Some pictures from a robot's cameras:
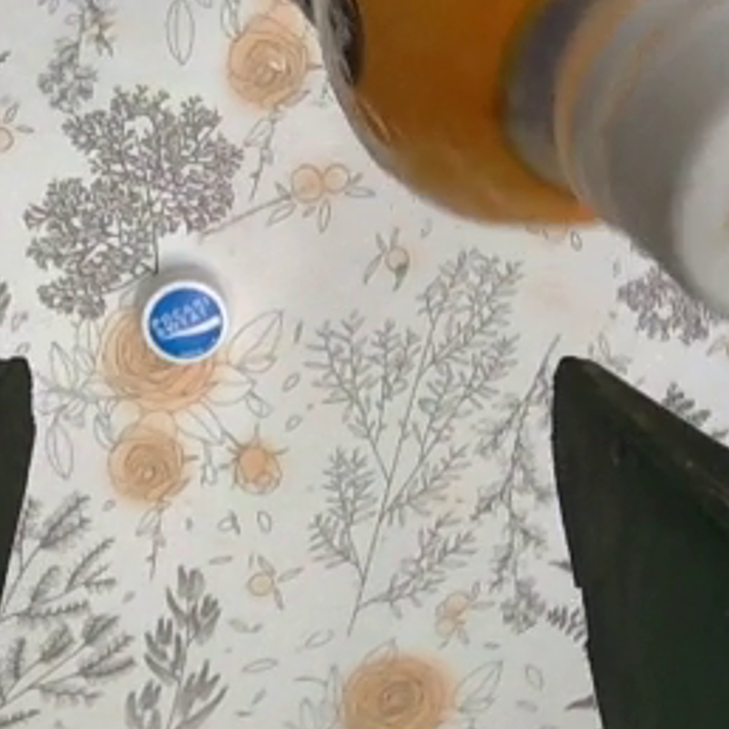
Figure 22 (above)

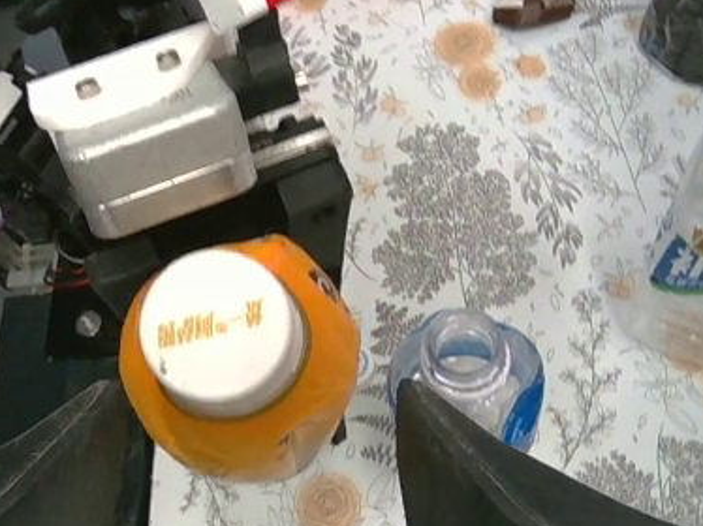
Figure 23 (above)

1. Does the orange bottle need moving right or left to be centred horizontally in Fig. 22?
Left
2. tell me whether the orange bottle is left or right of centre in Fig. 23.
Left
